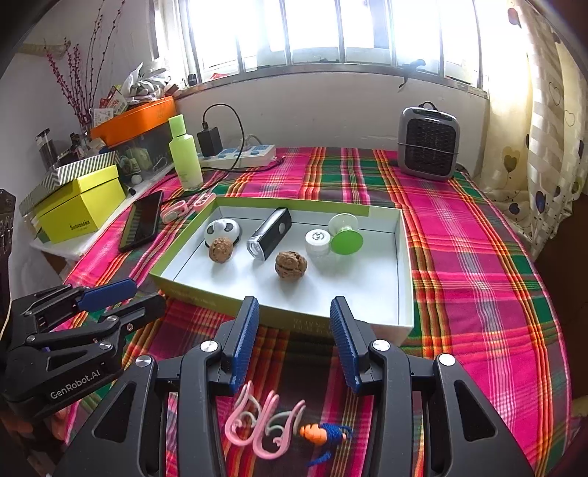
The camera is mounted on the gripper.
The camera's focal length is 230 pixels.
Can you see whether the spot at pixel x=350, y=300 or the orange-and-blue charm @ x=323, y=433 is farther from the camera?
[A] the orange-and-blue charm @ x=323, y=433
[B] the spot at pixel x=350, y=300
B

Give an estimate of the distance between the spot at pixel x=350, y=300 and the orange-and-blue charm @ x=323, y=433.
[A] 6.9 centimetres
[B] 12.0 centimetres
B

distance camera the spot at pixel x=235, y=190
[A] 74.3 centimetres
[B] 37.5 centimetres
B

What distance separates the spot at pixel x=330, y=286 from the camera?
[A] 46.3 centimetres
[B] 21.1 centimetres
B

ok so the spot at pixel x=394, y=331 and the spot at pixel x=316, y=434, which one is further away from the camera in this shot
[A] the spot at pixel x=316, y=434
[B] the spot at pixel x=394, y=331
B

